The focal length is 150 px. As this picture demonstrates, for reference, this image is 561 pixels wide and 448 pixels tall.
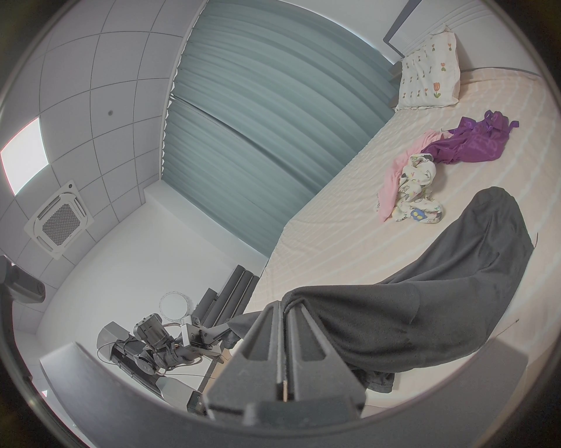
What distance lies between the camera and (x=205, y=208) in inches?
106.15

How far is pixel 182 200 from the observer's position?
267.3 cm

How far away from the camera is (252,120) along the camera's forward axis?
1.51m

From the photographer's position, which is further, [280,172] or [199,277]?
[199,277]

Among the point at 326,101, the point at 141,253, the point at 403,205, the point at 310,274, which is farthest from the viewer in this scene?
the point at 141,253

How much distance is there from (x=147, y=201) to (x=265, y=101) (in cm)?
295.8

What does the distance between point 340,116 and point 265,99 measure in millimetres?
809

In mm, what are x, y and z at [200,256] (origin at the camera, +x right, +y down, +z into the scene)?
(-1508, 604, 2650)

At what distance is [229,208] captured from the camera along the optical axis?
2.50 m

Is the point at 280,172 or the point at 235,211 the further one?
the point at 235,211

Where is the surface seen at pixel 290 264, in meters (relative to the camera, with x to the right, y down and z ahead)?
(0.069, 0.254, 0.939)

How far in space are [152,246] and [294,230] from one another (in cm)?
265.0

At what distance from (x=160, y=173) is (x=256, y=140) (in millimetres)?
2303

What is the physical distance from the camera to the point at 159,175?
8.250ft

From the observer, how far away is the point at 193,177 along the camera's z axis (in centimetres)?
231.3

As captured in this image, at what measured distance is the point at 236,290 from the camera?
239.8 centimetres

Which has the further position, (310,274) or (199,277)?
(199,277)

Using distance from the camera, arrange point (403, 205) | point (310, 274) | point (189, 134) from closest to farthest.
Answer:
point (403, 205) < point (310, 274) < point (189, 134)

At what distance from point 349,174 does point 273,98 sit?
3.786 ft

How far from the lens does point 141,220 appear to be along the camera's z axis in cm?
234.3

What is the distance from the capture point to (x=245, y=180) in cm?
206.4

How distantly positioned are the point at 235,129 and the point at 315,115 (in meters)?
0.96

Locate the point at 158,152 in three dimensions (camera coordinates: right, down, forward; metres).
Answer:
(-2.196, -1.312, 2.125)
